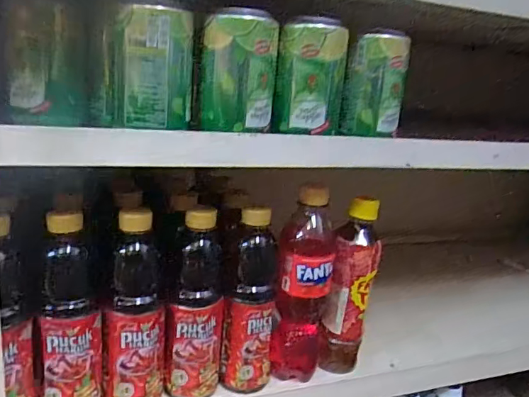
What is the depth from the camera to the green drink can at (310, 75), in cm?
42.2
